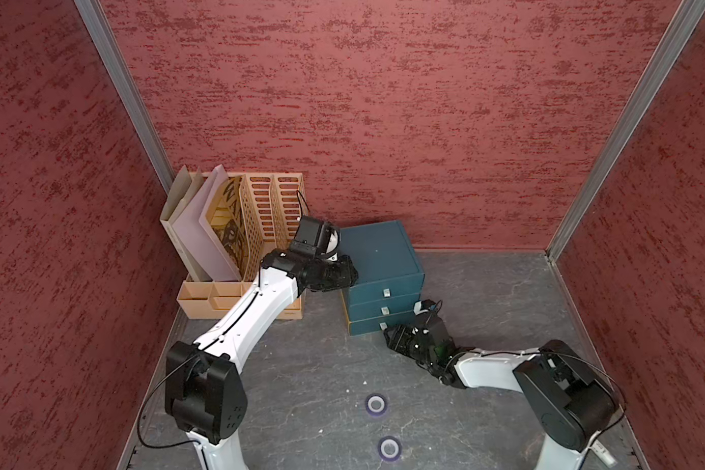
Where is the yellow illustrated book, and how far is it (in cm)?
(222, 218), 98.7 cm
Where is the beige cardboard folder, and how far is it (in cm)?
(185, 186), 97.5 cm
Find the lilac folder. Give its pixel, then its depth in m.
(186, 223), 0.901 m
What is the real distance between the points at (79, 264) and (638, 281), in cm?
124.4
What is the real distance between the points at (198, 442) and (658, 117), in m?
1.145
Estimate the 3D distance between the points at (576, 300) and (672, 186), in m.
0.440
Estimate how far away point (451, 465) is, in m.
0.818
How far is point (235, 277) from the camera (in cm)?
102.5
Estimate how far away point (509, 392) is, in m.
0.924
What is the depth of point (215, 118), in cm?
92.1
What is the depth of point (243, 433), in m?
0.863
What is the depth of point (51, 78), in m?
0.665
